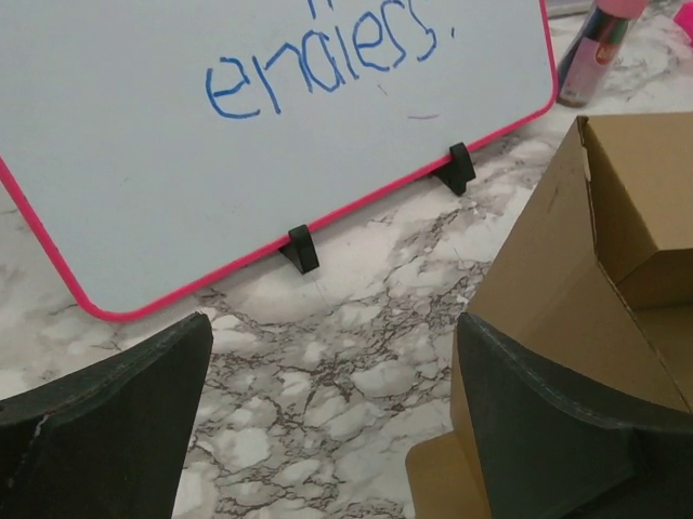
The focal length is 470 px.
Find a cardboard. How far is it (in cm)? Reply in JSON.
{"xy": [667, 178], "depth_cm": 15.9}
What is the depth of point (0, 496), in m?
0.06
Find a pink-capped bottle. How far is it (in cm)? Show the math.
Pixel: (585, 65)
Edges: (576, 36), (614, 57)
Span in the image = sqrt((614 - 576)^2 + (57 - 36)^2) = 43 px
True span: about 4.0 cm
Depth = focal length * true span / span in the image = 470 * 4.0 / 43 = 43.7 cm
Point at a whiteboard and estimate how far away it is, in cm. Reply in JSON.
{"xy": [190, 124], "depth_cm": 27.5}
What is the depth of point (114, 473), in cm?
8.8
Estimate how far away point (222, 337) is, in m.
0.30
